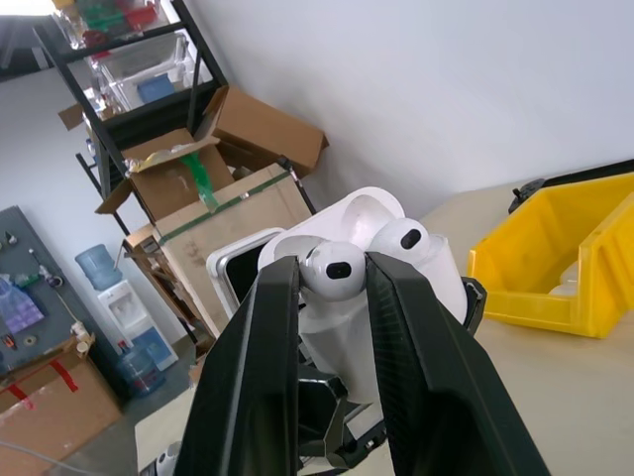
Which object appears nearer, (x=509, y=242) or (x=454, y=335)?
(x=454, y=335)

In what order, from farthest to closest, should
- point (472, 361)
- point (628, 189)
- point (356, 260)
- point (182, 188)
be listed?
point (182, 188), point (628, 189), point (356, 260), point (472, 361)

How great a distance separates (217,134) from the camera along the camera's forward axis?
102.8 centimetres

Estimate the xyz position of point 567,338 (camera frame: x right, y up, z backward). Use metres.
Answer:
(0.215, -0.085, -0.324)

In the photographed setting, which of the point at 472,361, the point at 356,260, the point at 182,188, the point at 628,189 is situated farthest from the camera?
the point at 182,188

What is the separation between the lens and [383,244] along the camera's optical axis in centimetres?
11.6

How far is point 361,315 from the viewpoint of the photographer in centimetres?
10.7

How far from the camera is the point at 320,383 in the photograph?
0.11 meters

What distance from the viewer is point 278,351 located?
0.207 feet

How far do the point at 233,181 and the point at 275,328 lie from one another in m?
1.01

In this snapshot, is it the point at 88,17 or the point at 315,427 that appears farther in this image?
the point at 88,17

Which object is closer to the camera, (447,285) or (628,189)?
(447,285)

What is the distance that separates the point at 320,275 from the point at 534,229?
0.41 metres

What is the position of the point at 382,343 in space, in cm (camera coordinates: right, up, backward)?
(1.5, -2.2, -7.9)

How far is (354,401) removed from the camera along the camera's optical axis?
0.11 metres

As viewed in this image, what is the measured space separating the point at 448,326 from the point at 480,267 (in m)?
0.35

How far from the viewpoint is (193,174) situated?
0.99 m

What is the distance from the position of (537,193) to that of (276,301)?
0.46 meters

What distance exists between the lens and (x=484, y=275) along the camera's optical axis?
39.0cm

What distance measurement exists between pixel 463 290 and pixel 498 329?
0.30 m

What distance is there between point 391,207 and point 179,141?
125.2cm

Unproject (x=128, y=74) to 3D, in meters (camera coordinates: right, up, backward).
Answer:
(-0.623, 0.553, -1.318)

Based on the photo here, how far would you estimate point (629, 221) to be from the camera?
12.44 inches
